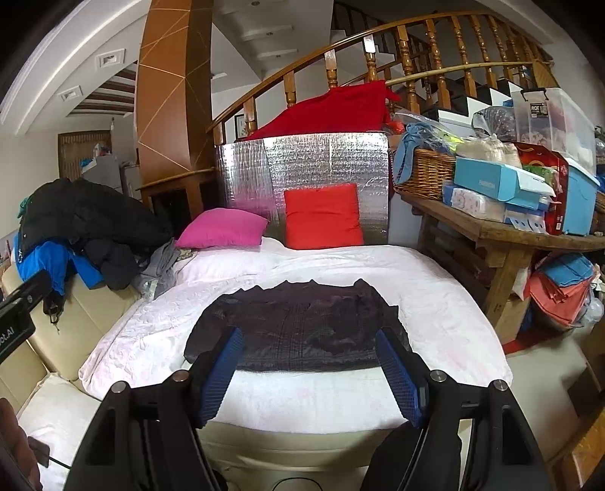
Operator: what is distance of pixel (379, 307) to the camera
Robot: 58.0cm
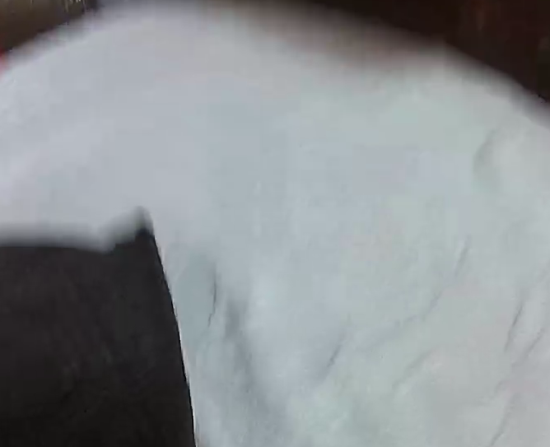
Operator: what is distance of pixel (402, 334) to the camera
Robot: 19.9cm
